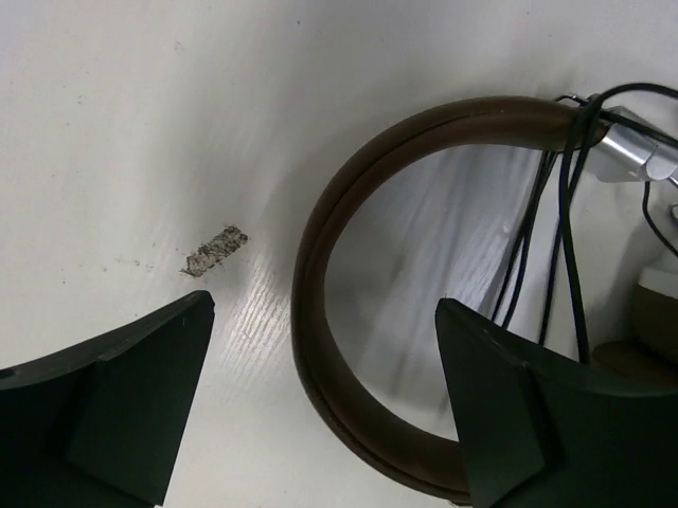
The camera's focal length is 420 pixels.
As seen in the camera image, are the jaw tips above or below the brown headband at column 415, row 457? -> In the camera image, the jaw tips are above the brown headband at column 415, row 457.
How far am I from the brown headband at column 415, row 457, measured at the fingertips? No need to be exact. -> Estimated at 7 cm.
